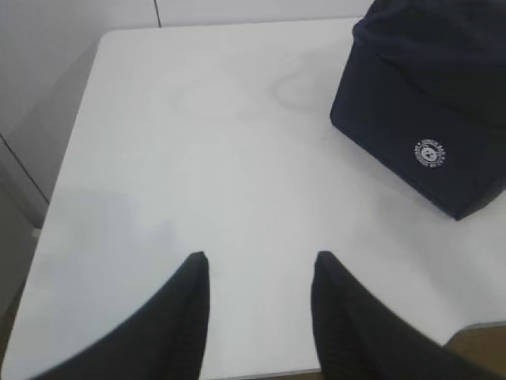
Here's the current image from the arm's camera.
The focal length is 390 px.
Input: What's the left-right separation from the fingertips to the white round logo? Answer in mm.
Output: 170 right
Input: Forward distance along the gripper's pointing direction, fingertips to the white round logo? Answer in mm.
Output: 269
